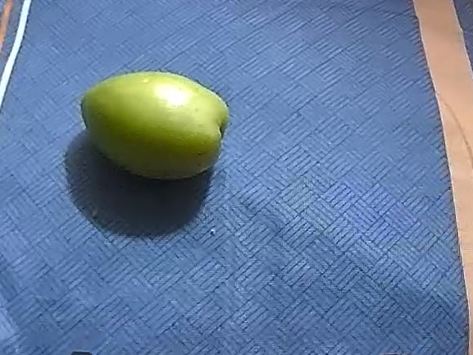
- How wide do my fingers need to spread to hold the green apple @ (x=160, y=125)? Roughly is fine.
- About 2 inches
